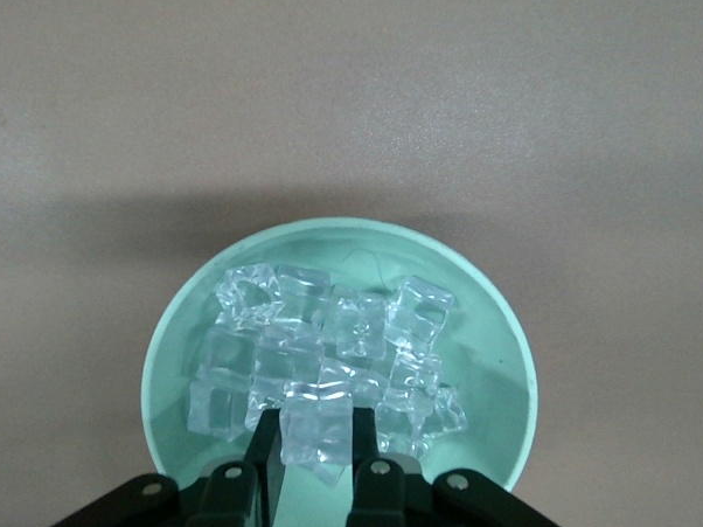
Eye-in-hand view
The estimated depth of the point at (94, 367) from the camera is 8.1 in.
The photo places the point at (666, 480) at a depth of 8.7 in.
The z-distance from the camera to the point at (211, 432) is 7.0 in.
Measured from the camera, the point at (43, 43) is 7.1 in away.
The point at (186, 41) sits 7.1 in from the camera.
